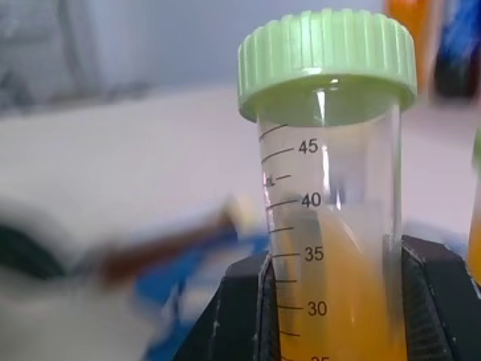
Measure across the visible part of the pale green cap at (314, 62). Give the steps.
Physical size ~ 3.1 cm
Edge pixels: (238, 69), (414, 55)
Size in pixels = sqrt((414 - 238)**2 + (69 - 55)**2) = 177 px
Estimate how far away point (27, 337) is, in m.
0.269
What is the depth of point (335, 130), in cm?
8.8
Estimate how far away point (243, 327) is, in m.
0.076
